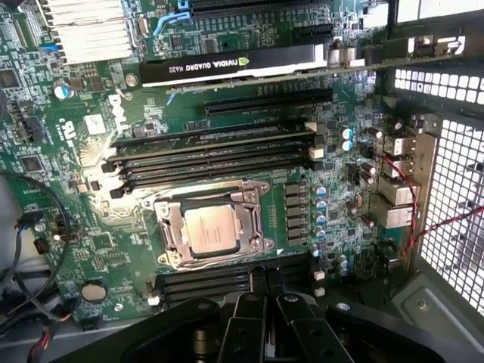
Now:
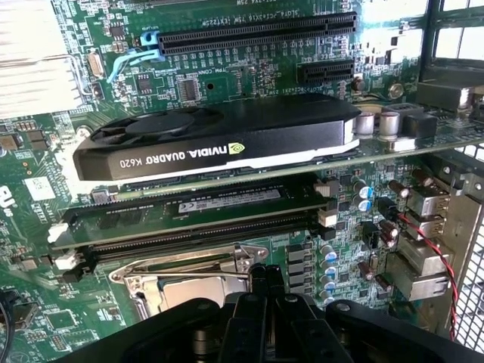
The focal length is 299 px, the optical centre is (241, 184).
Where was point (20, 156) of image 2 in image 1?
[83, 97]
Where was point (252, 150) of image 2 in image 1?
[253, 63]
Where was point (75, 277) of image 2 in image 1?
[118, 194]
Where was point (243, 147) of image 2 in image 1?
[248, 61]
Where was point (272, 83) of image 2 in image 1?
[272, 43]
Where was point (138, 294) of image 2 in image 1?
[163, 219]
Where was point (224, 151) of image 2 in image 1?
[235, 63]
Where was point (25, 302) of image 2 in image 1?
[75, 223]
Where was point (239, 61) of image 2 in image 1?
[247, 25]
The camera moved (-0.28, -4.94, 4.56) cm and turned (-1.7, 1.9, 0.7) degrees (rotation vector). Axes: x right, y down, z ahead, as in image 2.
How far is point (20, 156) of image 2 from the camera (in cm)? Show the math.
In image 1: (83, 97)
Lens distortion: small
With the camera's turn undone = (83, 97) rotated by (1.7, -1.9, -0.7) degrees = (67, 88)
Disparity in y = 88 - 156 = -68 px
Pixels from centre = 88 - 184 = -96 px
Depth = (focal length * move down - pixels from centre * move ahead) / disparity = (299 * (-4.94) - (-96) * 4.56) / (-68) = (-1477.06 - (-437.76)) / (-68) = -1039.3 / (-68) = 15.3 cm
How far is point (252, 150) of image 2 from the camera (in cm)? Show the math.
In image 1: (253, 63)
Lens distortion: small
With the camera's turn undone = (253, 63) rotated by (1.7, -1.9, -0.7) degrees = (242, 53)
Disparity in y = 53 - 150 = -97 px
Pixels from centre = 53 - 184 = -131 px
Depth = (focal length * move down - pixels from centre * move ahead) / disparity = (299 * (-4.94) - (-131) * 4.56) / (-97) = (-1477.06 - (-597.36)) / (-97) = -879.7 / (-97) = 9.1 cm
